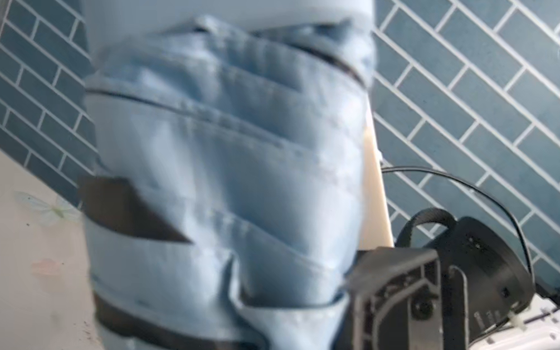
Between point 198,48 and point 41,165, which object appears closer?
point 198,48

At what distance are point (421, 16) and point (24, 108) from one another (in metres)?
0.663

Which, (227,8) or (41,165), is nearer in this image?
(227,8)

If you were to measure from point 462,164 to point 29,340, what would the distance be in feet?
2.120

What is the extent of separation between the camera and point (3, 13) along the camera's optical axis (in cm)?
64.0

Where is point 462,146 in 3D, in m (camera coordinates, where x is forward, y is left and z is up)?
(0.611, -0.286, 0.036)

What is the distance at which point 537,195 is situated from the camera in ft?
2.006

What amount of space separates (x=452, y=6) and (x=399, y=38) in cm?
7.7

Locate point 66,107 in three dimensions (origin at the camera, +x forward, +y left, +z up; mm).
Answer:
(662, 369, 105)

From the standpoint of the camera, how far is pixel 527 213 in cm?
61.9

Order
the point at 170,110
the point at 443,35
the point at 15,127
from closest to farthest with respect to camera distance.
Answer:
the point at 170,110 < the point at 443,35 < the point at 15,127

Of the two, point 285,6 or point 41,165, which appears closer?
point 285,6

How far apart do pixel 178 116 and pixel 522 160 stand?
0.672 m

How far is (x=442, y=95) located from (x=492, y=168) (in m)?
0.137

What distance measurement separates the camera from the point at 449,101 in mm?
600

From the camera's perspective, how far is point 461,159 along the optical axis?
61.6 centimetres

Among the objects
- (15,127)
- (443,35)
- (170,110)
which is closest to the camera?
(170,110)

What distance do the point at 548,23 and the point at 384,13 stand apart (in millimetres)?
220

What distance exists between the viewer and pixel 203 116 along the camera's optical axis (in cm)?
5.8

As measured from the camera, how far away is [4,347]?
37.5 centimetres

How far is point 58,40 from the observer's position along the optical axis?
64.0 centimetres

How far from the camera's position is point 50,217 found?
58.8 cm

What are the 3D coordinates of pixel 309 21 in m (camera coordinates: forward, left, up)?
(0.062, -0.004, 0.021)
